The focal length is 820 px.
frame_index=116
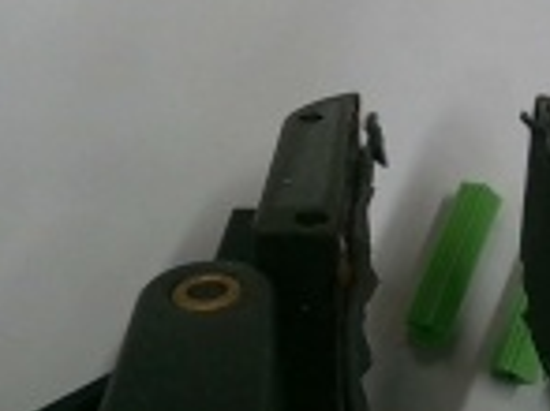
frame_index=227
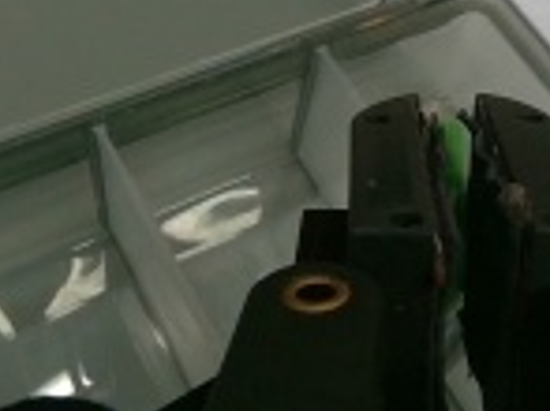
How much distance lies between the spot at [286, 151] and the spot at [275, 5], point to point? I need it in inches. 1.8 inches
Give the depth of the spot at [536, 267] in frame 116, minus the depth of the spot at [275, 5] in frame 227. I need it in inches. -5.0 inches
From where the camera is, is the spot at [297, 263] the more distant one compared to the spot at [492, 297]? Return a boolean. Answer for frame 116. False
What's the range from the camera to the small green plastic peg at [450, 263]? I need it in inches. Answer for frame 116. 4.6 inches
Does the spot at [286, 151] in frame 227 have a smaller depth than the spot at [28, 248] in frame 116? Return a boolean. False
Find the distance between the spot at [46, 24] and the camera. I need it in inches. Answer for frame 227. 8.3 inches
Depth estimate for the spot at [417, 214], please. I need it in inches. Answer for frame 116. 4.9 inches
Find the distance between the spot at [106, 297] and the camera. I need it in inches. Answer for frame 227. 7.2 inches
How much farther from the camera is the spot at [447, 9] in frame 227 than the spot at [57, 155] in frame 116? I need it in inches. 2.3 inches
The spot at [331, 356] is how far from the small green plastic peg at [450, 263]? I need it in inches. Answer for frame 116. 1.8 inches
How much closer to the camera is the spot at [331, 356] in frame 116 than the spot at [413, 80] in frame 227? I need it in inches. 5.4 inches
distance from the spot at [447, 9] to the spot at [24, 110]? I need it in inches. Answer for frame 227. 4.1 inches
